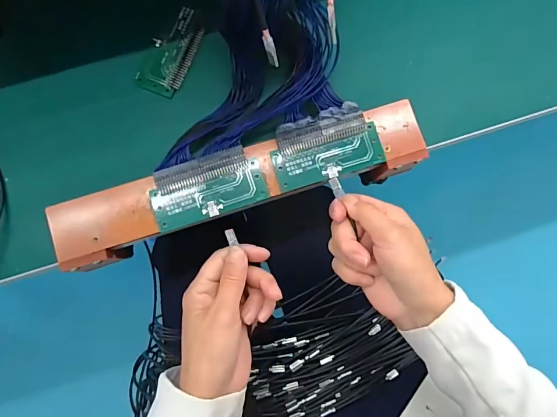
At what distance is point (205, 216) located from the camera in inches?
12.83

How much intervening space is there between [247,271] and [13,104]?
0.266m

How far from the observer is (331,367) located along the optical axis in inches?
16.32

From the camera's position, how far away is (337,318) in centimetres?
43.7

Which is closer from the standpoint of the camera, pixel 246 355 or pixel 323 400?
pixel 246 355

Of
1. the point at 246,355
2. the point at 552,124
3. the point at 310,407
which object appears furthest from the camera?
the point at 552,124

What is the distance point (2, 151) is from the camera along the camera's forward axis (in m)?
0.340

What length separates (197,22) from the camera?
34.9cm

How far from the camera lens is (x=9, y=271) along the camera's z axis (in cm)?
34.8

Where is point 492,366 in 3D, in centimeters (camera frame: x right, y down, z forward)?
(16.7, 12.3, 29.4)

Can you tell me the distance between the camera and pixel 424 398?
40.4 cm

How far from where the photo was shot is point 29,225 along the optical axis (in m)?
0.352

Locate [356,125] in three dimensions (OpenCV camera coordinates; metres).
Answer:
(0.070, -0.074, 0.337)

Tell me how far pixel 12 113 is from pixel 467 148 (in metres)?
1.506

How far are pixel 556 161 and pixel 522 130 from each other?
165 millimetres

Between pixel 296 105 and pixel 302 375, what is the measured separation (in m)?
0.285

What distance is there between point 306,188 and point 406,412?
256mm

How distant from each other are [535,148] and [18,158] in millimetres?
1583

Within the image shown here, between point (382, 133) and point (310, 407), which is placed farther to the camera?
point (310, 407)

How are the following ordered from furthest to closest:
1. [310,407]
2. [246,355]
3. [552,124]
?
[552,124]
[310,407]
[246,355]

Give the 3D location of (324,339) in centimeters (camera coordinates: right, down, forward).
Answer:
(5.1, 14.7, 42.1)

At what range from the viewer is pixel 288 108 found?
13.31 inches

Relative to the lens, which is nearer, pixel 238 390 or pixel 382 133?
pixel 238 390
